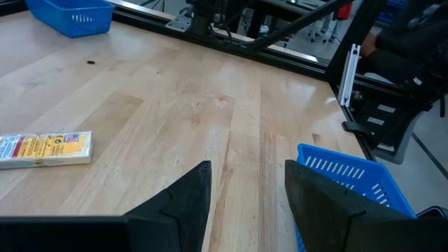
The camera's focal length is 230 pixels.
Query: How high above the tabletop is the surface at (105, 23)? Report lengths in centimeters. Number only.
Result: 2.0
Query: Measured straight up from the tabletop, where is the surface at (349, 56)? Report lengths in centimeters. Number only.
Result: 7.7
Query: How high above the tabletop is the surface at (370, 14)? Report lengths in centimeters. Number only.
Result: 16.5
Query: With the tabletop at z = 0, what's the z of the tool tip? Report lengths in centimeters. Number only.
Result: 13.2
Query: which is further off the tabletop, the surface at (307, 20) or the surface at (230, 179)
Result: surface at (307, 20)
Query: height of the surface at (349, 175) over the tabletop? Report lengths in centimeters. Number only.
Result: 3.3
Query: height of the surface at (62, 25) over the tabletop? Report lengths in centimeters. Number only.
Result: 2.1
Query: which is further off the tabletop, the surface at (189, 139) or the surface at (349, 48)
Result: surface at (349, 48)
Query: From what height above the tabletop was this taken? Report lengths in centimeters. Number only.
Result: 21.2
